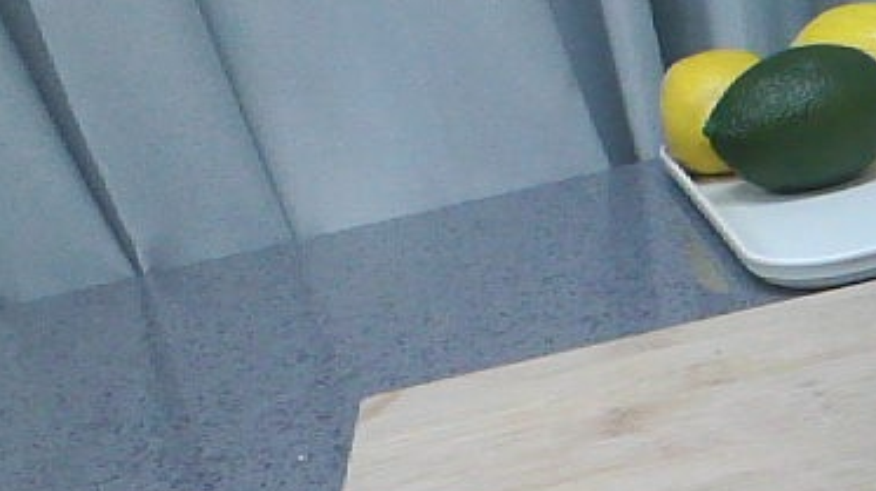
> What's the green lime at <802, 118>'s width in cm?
7.4
